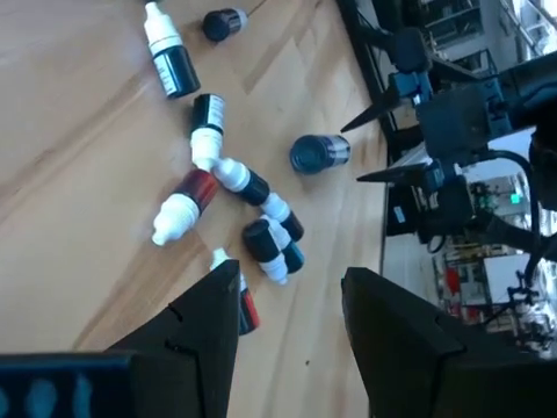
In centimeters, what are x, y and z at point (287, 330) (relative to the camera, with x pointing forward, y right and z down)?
(26.6, 0.6, 8.6)

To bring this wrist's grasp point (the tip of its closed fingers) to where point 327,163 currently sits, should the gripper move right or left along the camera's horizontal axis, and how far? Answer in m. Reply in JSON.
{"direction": "right", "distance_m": 0.038}

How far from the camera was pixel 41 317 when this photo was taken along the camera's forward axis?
4.77 inches

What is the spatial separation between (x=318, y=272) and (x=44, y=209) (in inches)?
9.57

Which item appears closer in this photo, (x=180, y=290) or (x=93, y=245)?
(x=93, y=245)

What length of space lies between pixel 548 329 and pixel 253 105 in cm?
413.0

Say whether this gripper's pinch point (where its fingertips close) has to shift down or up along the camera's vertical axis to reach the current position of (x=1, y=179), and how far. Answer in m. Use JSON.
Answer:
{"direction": "up", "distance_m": 0.030}

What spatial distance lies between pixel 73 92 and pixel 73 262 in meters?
0.069

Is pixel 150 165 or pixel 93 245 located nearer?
pixel 93 245

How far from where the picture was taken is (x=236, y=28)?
9.89 inches

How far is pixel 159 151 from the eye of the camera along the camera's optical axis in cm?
18.6

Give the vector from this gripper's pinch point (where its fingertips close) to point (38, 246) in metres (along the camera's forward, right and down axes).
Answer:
(0.015, -0.088, -0.007)

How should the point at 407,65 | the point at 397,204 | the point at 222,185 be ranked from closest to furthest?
the point at 222,185 → the point at 407,65 → the point at 397,204

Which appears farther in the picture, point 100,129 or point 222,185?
point 222,185

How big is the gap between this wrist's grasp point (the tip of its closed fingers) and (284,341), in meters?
0.167

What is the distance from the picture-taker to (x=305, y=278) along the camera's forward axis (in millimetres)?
310

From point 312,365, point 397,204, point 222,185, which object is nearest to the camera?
point 222,185

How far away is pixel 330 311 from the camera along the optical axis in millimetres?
341

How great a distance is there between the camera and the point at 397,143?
0.718 meters

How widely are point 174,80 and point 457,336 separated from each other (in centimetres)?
17.5

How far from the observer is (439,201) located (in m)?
0.370

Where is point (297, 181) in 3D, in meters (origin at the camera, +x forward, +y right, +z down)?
(0.331, 0.016, -0.024)

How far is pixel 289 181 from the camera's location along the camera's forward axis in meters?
0.316

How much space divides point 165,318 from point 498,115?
342mm

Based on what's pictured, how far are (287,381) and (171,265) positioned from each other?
0.130m

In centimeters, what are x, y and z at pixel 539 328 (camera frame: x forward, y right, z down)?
(346.1, 234.7, 107.5)

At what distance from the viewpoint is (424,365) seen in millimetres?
65
